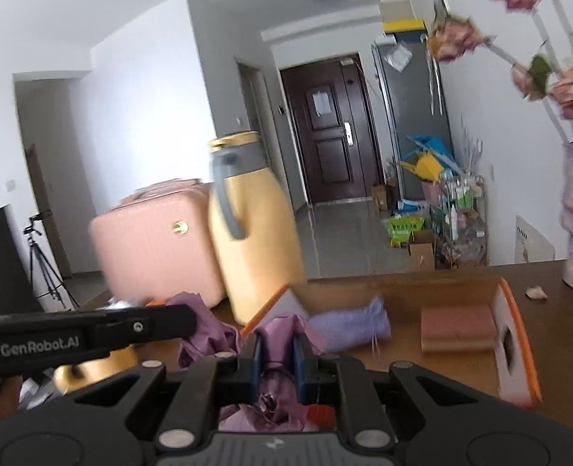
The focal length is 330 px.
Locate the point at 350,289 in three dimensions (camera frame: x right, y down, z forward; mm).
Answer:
(92, 81, 472)

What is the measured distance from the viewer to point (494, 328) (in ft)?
1.11

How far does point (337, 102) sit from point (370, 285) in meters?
4.41

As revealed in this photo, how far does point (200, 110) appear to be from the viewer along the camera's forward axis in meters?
2.68

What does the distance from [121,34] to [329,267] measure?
120.08 inches

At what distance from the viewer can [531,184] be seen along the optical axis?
1040mm

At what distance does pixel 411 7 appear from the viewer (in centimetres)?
274.7

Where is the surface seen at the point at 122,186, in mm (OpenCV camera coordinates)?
(-1700, -514, 3165)

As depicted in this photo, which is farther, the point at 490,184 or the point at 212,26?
the point at 212,26

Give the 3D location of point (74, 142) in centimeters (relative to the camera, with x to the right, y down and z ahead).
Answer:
(-242.0, -110.2, 318.9)

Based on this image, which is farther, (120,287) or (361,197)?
(361,197)

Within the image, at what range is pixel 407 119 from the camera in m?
2.70

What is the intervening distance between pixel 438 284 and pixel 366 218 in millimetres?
3396

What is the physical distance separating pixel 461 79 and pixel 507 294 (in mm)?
2083

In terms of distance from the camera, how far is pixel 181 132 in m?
2.79

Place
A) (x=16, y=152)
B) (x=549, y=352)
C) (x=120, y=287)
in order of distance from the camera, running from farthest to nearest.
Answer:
(x=16, y=152), (x=120, y=287), (x=549, y=352)

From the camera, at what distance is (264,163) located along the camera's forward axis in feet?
1.71

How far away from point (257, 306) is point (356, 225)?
3.16 meters

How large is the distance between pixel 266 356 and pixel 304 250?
120.14 inches

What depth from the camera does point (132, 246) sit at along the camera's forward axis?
2.014 ft

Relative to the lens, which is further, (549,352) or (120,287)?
(120,287)

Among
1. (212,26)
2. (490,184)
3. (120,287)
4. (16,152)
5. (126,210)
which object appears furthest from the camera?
(212,26)

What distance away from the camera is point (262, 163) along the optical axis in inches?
20.35
